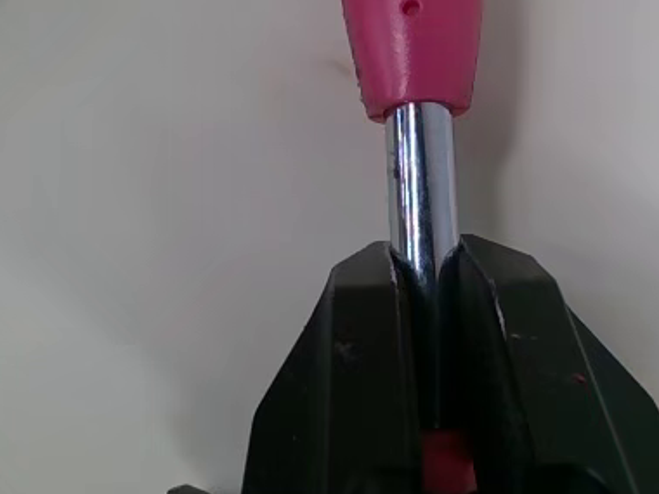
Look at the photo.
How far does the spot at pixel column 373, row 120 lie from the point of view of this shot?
About 9.9 centimetres
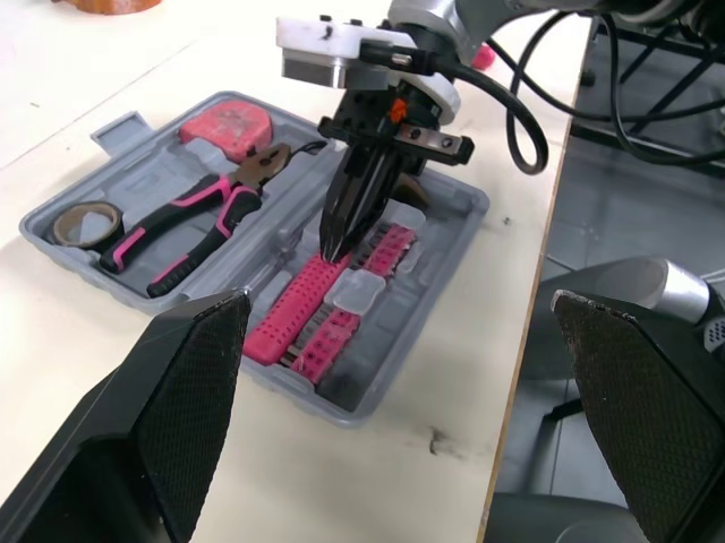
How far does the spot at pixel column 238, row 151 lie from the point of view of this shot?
About 33.4 centimetres
